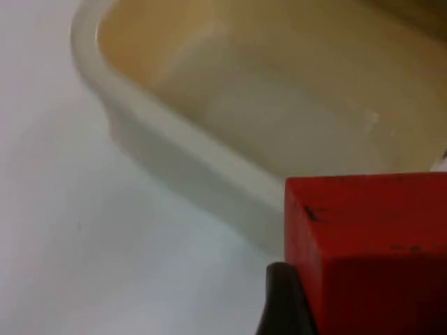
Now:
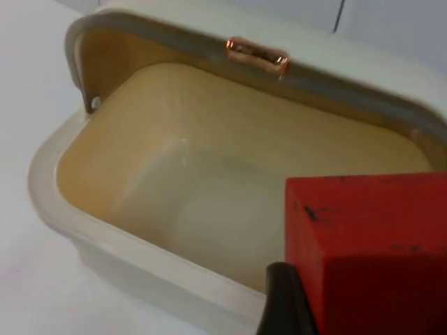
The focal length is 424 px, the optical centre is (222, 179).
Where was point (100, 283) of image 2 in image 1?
[128, 159]
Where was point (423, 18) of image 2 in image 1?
out of view
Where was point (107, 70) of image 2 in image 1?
out of view
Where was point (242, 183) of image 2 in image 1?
[275, 89]
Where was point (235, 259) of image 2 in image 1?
[257, 159]
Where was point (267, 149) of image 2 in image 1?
[306, 56]
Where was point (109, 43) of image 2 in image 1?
out of view
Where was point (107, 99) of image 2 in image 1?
out of view
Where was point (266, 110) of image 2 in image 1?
[313, 12]
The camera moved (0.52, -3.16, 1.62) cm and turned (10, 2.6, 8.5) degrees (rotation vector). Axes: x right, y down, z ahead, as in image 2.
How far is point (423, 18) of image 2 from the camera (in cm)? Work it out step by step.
Same point in image 1: out of view, so can't triangulate
Depth by eye ~ 45.2 cm
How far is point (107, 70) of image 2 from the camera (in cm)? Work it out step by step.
Same point in image 1: out of view, so can't triangulate
Depth by eye ~ 40.9 cm
